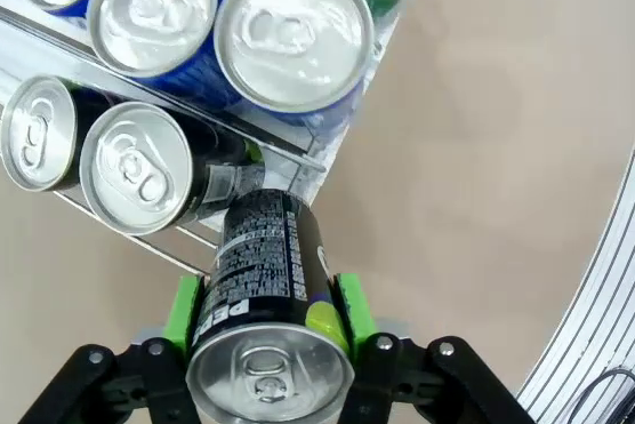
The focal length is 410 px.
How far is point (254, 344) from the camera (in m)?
0.104
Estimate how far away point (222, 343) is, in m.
0.103
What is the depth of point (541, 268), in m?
0.250
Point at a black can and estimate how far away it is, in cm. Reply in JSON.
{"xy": [271, 362], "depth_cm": 10.6}
